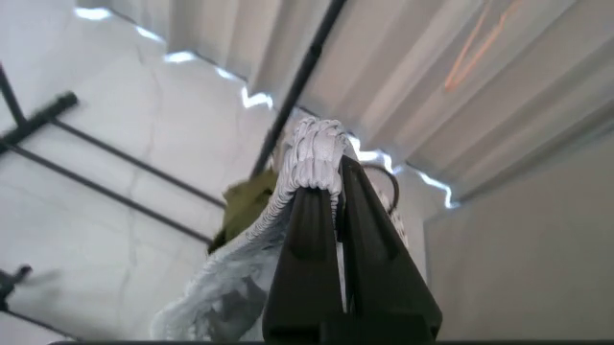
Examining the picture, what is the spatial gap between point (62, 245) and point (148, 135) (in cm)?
46.6

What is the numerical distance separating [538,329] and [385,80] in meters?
1.004

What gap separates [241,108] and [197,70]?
0.917 feet

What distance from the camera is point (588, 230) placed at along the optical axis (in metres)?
0.855

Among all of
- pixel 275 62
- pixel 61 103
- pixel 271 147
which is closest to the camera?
pixel 271 147

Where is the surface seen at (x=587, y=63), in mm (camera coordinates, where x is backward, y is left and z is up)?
(-1098, -1021, 395)

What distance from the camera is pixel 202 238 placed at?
3.314 ft

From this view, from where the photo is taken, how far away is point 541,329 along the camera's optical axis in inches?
33.07

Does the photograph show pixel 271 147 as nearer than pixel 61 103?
Yes

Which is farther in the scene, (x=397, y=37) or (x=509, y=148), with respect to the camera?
(x=509, y=148)

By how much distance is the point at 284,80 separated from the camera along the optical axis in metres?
1.377

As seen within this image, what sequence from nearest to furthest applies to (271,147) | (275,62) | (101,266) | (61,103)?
1. (271,147)
2. (101,266)
3. (61,103)
4. (275,62)

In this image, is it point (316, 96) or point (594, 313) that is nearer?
point (594, 313)

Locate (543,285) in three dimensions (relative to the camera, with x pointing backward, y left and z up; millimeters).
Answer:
(-891, -699, -328)

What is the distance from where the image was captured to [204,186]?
1123 millimetres

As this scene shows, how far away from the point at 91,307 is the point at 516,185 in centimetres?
142.3

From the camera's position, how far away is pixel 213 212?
107.7cm

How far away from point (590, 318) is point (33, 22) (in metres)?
2.096

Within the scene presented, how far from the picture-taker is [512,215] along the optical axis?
3.575 ft

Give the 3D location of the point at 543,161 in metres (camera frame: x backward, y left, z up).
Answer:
(-1.362, -1.066, 0.052)

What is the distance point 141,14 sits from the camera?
138.7 cm

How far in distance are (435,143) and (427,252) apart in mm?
521

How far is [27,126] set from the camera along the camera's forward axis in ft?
3.126
